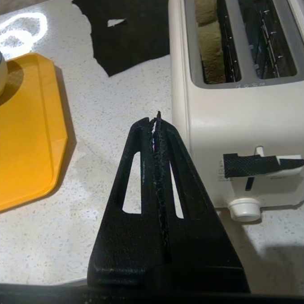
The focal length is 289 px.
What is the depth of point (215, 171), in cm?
25.3
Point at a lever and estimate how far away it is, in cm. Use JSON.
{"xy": [262, 165], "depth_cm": 21.3}
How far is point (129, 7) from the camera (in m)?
0.586
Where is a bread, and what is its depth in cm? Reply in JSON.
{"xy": [208, 39], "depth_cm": 23.6}
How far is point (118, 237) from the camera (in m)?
0.079
